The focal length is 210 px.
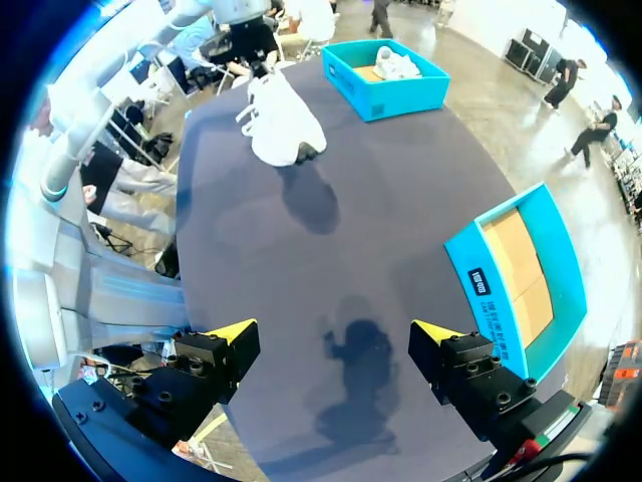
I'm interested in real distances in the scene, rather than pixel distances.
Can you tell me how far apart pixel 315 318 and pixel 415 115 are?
2.127 ft

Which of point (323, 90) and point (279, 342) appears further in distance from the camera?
point (323, 90)

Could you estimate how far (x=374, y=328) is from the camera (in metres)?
0.396

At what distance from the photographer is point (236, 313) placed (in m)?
0.425

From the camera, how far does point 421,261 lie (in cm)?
42.4

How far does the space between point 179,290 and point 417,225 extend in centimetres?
95.6

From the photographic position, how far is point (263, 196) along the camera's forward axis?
19.65 inches

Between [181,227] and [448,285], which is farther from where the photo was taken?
[181,227]

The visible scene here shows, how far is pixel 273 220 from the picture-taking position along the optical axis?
1.569 ft

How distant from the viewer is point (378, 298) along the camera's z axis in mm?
412

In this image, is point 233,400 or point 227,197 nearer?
point 233,400

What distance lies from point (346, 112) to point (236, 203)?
0.426 meters

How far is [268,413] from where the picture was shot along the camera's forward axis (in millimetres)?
355

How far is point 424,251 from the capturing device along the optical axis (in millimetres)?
429

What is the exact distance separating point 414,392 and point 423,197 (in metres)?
0.444

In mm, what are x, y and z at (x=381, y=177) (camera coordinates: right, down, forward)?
(113, -170, 486)

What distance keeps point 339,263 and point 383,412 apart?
346 millimetres

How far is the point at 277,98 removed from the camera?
257mm

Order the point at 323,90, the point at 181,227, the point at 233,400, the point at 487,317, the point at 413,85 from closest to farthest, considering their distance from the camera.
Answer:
the point at 487,317
the point at 233,400
the point at 413,85
the point at 181,227
the point at 323,90

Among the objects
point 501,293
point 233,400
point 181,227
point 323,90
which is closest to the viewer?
point 501,293

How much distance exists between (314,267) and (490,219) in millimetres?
393

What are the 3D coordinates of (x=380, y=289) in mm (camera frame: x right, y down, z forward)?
(92, 87, 417)

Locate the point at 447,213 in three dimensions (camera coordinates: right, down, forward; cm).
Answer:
(26.8, -8.0, 44.8)
